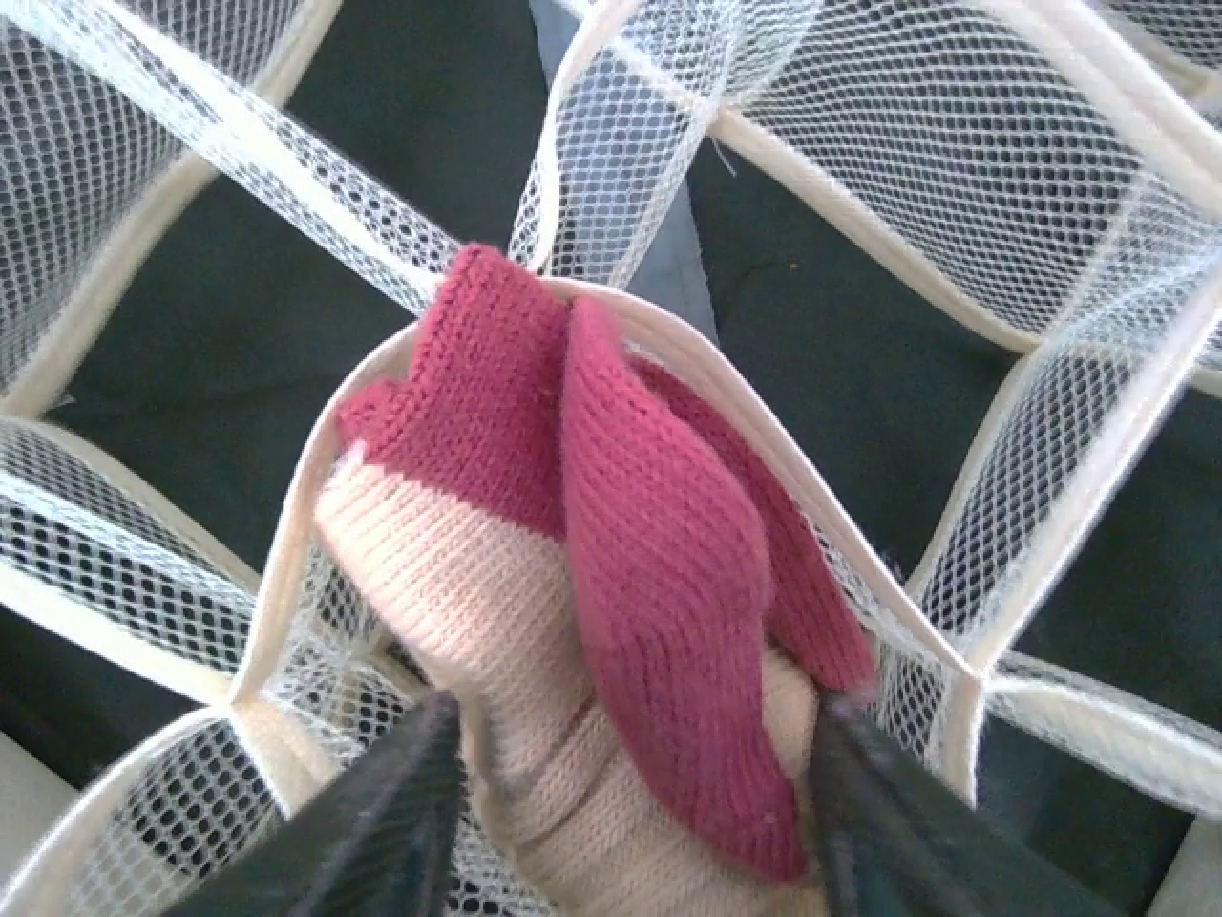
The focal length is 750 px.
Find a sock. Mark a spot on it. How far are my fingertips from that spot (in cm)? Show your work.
Where the fingertips would meet: pixel (634, 732), depth ~ 9.5 cm
Sock: pixel (669, 543), depth ~ 7.6 cm
Forward = object depth - fingertip depth = 7.6 - 9.5 = -1.9 cm
Right of the fingertips ~ 0.3 cm
Down from the fingertips ~ -2.6 cm
Total distance = sqrt(forward**2 + right**2 + down**2) = sqrt((-1.9)**2 + 0.3**2 + (-2.6)**2) = 3.2 cm
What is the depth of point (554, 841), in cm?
8.7
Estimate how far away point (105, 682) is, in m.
0.173
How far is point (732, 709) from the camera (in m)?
0.081
